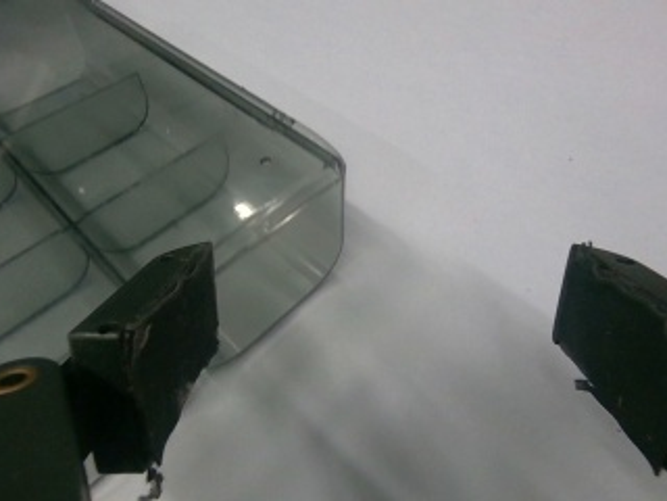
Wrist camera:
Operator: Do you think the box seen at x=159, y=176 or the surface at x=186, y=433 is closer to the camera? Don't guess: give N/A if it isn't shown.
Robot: The surface at x=186, y=433
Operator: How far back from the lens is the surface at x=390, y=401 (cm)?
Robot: 13.5 centimeters
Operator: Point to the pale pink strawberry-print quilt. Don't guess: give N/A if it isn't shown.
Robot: N/A
